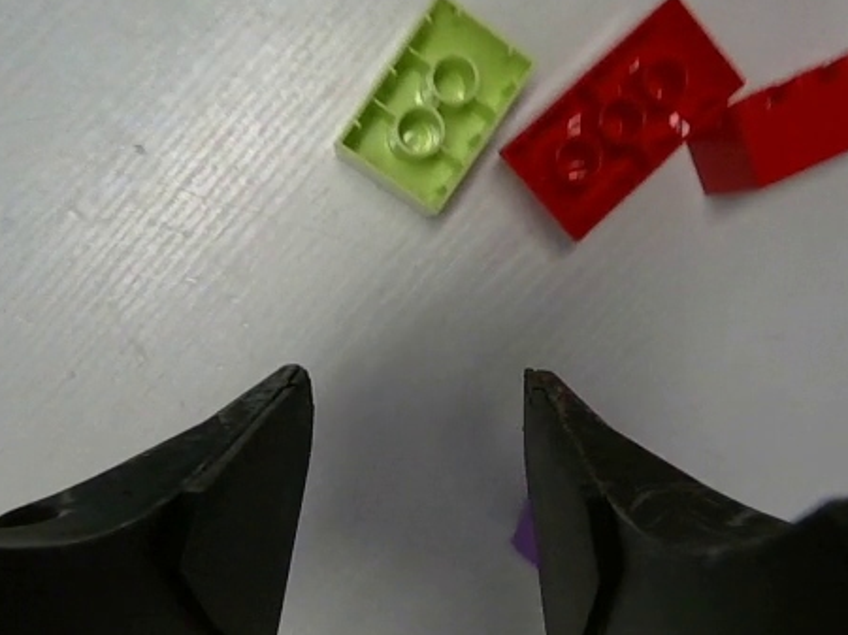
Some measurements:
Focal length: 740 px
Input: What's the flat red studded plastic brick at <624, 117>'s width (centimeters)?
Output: 3.1 cm
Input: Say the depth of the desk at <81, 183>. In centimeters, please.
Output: 19.9 cm
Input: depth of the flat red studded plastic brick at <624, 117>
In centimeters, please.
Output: 19.8 cm
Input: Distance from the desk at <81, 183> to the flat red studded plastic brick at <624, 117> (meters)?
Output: 0.147 m
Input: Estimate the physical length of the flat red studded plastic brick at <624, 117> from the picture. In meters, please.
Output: 0.064 m
